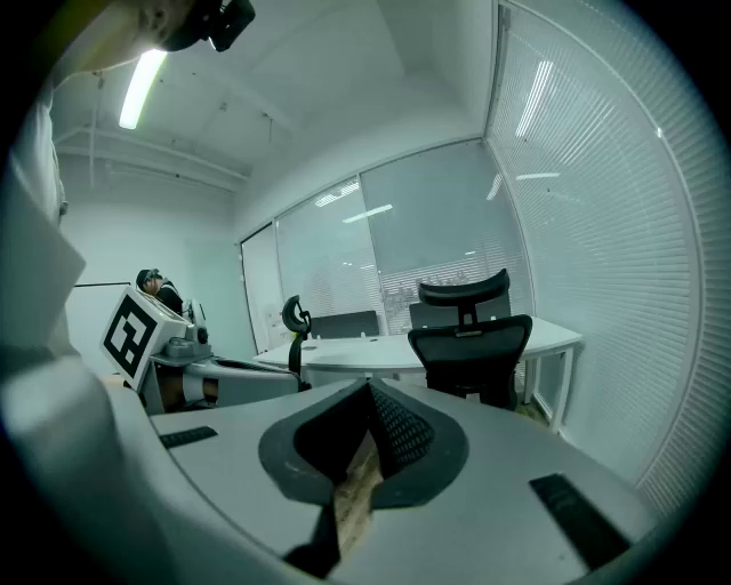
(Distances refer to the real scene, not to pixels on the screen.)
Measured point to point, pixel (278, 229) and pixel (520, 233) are 2.65 m apart.
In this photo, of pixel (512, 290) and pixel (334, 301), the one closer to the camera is pixel (512, 290).
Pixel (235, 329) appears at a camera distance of 2.29 m.
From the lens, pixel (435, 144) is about 1.28 m away.
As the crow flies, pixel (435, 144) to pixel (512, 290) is 1.49 m.
